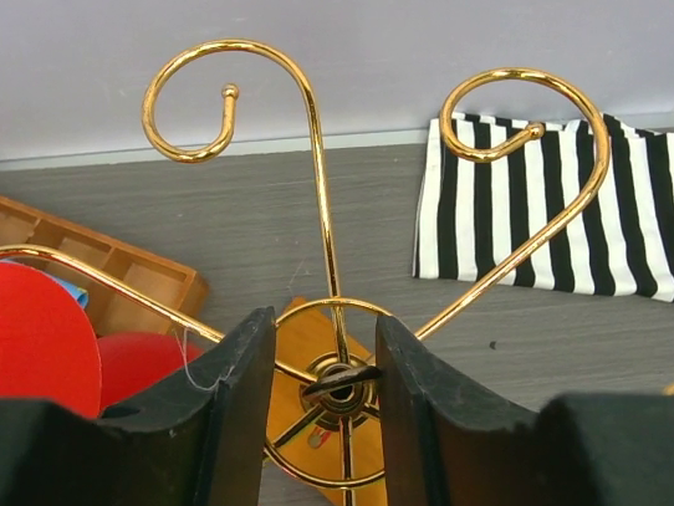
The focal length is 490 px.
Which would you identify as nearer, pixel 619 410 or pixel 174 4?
pixel 619 410

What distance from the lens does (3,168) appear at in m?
0.56

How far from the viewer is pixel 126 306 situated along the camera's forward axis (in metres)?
0.48

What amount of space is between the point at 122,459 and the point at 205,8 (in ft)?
1.42

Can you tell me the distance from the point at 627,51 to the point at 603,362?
307 mm

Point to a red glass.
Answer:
[8, 341]

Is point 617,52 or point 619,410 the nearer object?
point 619,410

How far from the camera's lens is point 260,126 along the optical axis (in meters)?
0.55

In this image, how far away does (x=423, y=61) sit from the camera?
0.48 meters

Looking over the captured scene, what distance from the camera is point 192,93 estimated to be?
19.63 inches

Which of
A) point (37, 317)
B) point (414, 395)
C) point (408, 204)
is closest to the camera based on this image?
point (414, 395)

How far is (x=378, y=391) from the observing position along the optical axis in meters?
0.14

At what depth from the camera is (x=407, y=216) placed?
520mm

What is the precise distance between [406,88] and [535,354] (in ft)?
0.98

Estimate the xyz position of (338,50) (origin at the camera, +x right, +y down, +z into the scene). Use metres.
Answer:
(0.002, -0.190, 0.461)

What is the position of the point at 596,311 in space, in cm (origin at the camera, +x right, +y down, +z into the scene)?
(25.6, 5.8, 47.9)

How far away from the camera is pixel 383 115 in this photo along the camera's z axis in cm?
55.3

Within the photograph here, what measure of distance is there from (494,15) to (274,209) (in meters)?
0.28
